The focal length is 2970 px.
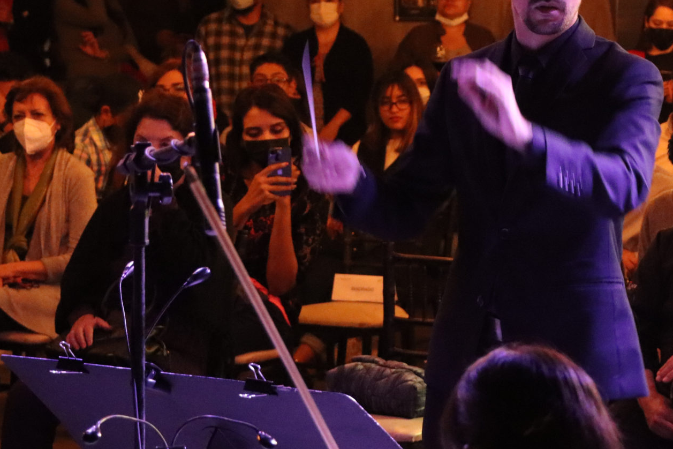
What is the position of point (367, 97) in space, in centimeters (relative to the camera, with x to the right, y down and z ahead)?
(15, -61, 1433)

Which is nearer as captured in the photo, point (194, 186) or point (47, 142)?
point (194, 186)

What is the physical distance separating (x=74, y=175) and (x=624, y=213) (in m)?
5.62

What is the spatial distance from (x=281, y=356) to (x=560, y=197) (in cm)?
65

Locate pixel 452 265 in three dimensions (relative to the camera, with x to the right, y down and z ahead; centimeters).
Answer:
(16, 6, 418)

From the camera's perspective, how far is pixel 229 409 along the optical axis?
491 cm

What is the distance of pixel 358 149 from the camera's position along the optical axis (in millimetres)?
11605

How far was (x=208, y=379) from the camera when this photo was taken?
16.1ft

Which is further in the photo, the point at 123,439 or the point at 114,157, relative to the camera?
the point at 114,157

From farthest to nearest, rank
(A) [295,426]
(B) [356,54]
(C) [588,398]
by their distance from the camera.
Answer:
(B) [356,54]
(A) [295,426]
(C) [588,398]

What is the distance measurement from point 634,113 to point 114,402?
175cm

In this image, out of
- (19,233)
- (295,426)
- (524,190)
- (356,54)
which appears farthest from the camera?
(356,54)

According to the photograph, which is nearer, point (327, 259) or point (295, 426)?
point (295, 426)

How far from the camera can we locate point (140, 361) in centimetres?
461

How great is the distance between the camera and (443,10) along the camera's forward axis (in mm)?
14258

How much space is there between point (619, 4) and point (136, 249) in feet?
36.8

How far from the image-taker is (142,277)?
15.0 feet

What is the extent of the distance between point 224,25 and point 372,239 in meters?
4.32

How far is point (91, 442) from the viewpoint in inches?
194

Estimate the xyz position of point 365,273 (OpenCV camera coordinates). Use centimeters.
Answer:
(10, 17, 1007)

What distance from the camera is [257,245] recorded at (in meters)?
8.80

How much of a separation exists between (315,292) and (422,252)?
4.31 ft

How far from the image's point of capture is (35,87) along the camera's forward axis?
32.5 ft
